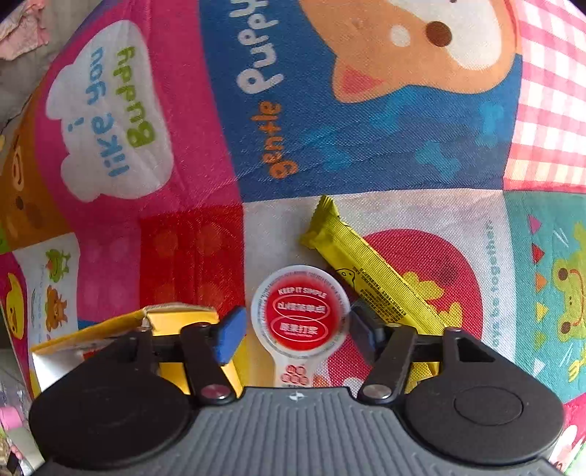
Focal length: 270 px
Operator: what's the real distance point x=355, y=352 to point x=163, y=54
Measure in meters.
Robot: 0.227 m
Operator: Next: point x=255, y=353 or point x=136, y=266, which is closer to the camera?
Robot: Point x=255, y=353
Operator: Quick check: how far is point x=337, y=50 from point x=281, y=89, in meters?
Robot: 0.039 m
